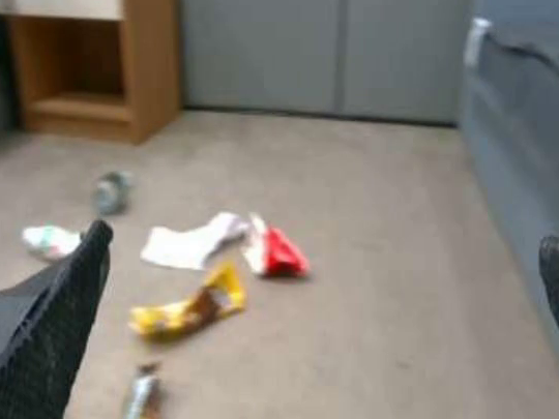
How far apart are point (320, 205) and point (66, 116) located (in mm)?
860

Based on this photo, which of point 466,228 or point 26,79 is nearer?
point 466,228

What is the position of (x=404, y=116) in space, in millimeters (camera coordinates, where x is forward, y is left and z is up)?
(1724, -418, 233)

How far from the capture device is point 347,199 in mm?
1223

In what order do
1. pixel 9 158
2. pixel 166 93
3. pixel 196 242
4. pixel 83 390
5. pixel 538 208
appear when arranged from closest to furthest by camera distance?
pixel 83 390 → pixel 538 208 → pixel 196 242 → pixel 9 158 → pixel 166 93

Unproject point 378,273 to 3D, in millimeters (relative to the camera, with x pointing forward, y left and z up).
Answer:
(948, -185, -91)

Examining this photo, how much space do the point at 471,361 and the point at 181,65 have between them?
1.326 meters

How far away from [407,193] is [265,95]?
69.3 cm

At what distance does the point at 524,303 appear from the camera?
0.868 m

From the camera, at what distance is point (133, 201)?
1202 millimetres

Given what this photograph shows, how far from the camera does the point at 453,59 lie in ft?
5.399

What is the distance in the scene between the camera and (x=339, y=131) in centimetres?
164.6

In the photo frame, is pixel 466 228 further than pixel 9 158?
No

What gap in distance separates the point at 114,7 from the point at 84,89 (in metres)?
0.443

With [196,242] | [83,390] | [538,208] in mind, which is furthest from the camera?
[196,242]

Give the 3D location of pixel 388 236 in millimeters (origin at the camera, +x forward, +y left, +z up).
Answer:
(1074, -230, -43)

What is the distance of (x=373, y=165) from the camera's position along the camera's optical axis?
4.614ft

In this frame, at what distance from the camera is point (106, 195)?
1.128 meters

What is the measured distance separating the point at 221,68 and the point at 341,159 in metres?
0.565

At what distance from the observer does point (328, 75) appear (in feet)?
5.665

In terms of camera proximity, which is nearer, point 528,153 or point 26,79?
point 528,153

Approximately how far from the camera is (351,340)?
79.0 centimetres

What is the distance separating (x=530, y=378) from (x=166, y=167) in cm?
97.7
